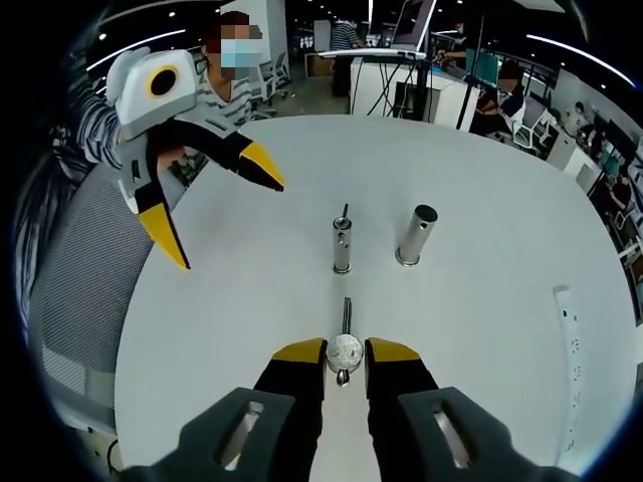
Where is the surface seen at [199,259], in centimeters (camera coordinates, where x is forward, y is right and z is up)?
(21.0, -15.7, -1.6)

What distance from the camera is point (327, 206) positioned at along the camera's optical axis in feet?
0.83

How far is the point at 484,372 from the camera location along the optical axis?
0.13 m

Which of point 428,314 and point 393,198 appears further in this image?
point 393,198

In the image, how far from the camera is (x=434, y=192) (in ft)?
0.88

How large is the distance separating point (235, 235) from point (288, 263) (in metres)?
0.08

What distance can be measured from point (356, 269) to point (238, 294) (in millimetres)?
117

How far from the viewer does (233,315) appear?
0.571 feet

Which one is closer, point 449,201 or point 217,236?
point 217,236

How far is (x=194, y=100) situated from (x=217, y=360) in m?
0.23

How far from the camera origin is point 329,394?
0.14 meters

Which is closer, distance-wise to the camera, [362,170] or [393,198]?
[393,198]

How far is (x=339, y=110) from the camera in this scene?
95.18 inches

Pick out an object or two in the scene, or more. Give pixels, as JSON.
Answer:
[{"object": "white power strip", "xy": [568, 351]}, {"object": "cotter pin", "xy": [346, 312]}]

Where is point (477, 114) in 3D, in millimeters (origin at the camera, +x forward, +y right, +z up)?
(1412, 1380, 1265)

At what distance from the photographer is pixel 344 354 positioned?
104 mm

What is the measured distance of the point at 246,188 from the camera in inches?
11.00

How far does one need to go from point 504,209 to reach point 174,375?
0.48m
